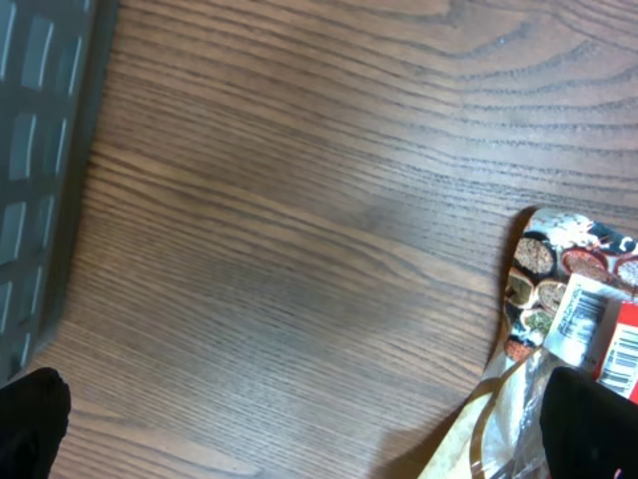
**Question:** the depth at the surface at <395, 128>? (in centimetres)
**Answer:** approximately 22.5 cm

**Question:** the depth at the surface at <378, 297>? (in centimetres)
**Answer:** approximately 24.1 cm

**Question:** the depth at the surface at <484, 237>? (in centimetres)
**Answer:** approximately 23.2 cm

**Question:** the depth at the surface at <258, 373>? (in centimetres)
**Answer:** approximately 25.4 cm

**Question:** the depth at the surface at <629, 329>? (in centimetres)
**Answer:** approximately 19.0 cm

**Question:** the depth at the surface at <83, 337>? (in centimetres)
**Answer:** approximately 25.9 cm

